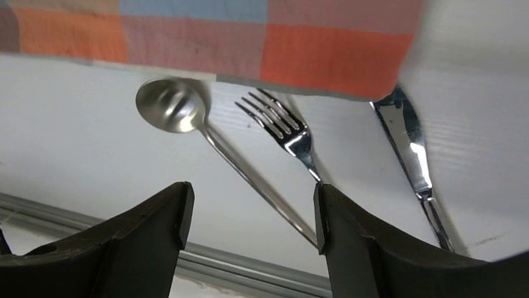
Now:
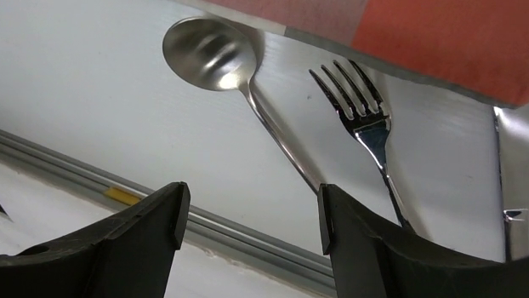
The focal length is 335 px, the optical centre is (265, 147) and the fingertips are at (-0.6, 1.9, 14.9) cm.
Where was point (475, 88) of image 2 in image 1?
[346, 91]
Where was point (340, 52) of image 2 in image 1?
[254, 85]
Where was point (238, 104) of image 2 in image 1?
[199, 141]
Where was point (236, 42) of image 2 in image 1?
[183, 92]
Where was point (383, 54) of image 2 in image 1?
[278, 81]
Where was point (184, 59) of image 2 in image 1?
[151, 111]
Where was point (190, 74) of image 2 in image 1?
[157, 121]
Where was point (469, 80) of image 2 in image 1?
[340, 86]
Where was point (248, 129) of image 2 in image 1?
[212, 162]
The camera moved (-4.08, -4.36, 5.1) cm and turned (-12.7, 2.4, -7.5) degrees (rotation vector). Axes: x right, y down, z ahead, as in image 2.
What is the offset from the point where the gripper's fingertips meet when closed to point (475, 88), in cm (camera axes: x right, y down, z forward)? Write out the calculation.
Match in image 1: (346, 91)
Lens distortion: small
With the camera's turn undone = (346, 91) rotated by (12.7, -2.4, 7.5) degrees = (348, 23)
Shift in x = 348 − 475 = -127 px
Pixels from centre = 348 − 265 = 83 px
Depth = (focal length × move right − pixels from centre × move ahead) / shift = (335 × (-4.08) − 83 × 5.1) / (-127) = (-1366.8 − 423.3) / (-127) = -1790.1 / (-127) = 14.1 cm
Right of the camera ≈ 9.0 cm
Down from the camera ≈ -2.5 cm
Offset = (right, down, depth) − fingertips = (9.0, -2.5, 14.1) − (-0.6, 1.9, 14.9) = (9.6, -4.4, -0.8) cm
Between the fingers? no
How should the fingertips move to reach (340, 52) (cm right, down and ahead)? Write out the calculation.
Match in image 1: (254, 85)
Lens distortion: small
With the camera's turn undone = (254, 85) rotated by (12.7, -2.4, 7.5) degrees = (253, 2)
Shift in x = 253 − 340 = -87 px
Pixels from centre = 253 − 265 = -12 px
Depth = (focal length × move right − pixels from centre × move ahead) / shift = (335 × (-4.08) − (-12) × 5.1) / (-87) = (-1366.8 − (-61.2)) / (-87) = -1305.6 / (-87) = 15.0 cm
Right of the camera = (x − centre x) × depth / focal length = (340 − 265) × 15.0 / 335 = 3.4 cm
Down from the camera = (y − centre y) × depth / focal length = (52 − 147) × 15.0 / 335 = -4.3 cm
Offset = (right, down, depth) − fingertips = (3.4, -4.3, 15.0) − (-0.6, 1.9, 14.9) = (4.0, -6.2, 0.1) cm
Between the fingers? no
